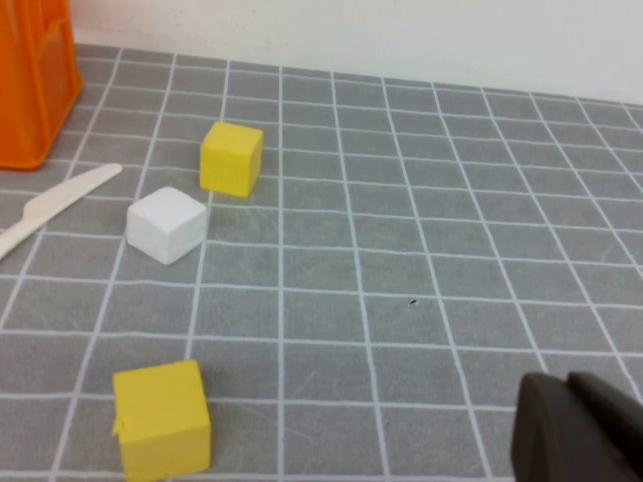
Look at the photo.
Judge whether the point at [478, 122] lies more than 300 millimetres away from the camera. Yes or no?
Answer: yes
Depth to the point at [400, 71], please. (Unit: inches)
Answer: ~24.8 inches
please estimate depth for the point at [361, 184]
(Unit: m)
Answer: ~0.463 metres
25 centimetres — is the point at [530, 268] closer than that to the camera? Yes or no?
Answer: no
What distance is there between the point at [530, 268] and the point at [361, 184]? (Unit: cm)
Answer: ~13.7 centimetres
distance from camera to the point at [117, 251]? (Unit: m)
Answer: ~0.373 metres
